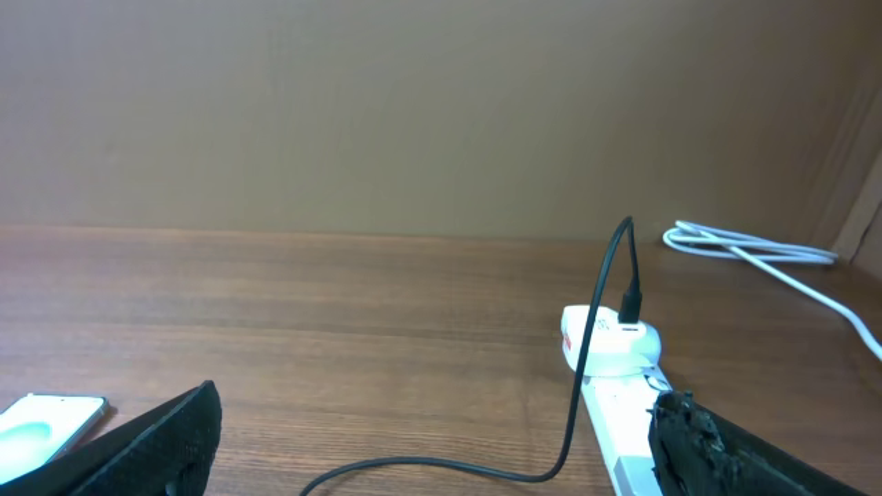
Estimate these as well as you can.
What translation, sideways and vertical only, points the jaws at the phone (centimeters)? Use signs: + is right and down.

[-27.9, 17.3]

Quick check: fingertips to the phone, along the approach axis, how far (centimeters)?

16.2

